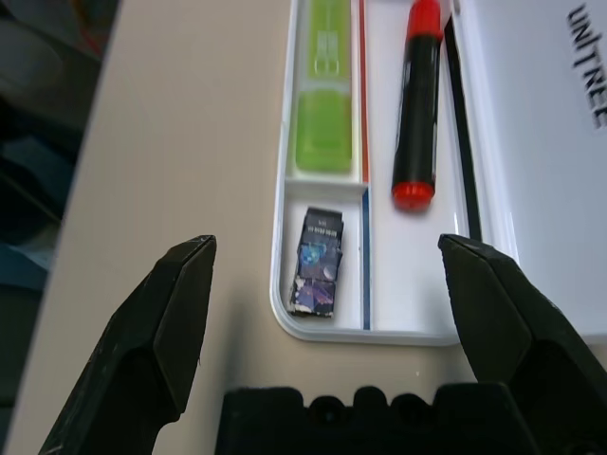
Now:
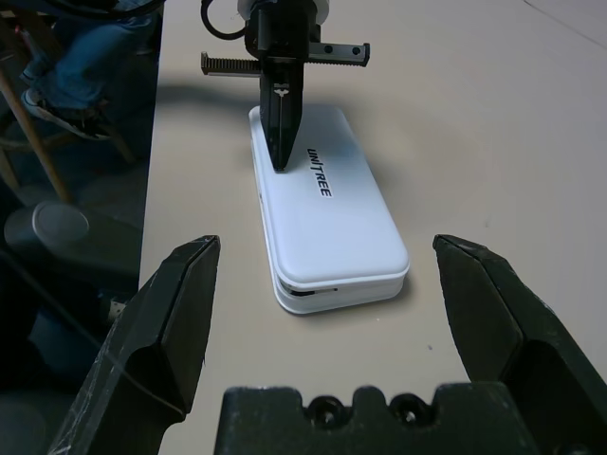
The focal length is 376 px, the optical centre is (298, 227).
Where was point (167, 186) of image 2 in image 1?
[154, 48]
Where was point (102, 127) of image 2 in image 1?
out of view
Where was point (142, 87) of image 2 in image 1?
out of view
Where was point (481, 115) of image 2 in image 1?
out of view
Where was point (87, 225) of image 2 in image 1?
[69, 69]
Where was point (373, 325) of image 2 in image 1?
[405, 357]
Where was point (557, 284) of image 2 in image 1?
out of view
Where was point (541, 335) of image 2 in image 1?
on the gripper
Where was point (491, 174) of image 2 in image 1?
out of view
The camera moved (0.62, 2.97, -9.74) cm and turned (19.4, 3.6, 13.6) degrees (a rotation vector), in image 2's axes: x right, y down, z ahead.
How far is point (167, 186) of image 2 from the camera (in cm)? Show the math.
In image 1: (154, 48)
Lens distortion: small
Corrected for the turn = (154, 48) rotated by (-19.4, -3.6, -13.6) degrees = (117, 221)
Disparity in x = 117 − 167 = -50 px
Pixels from centre = 117 − 298 = -181 px
Depth = (focal length × move right − pixels from centre × move ahead) ÷ disparity = (376 × 0.62 − (-181) × (-9.74)) ÷ (-50) = (233.12 − 1762.94) ÷ (-50) = -1529.82 ÷ (-50) = 30.6 cm
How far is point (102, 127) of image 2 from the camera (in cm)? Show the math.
In image 1: out of view, so can't triangulate
Estimated depth ≈ 116.1 cm
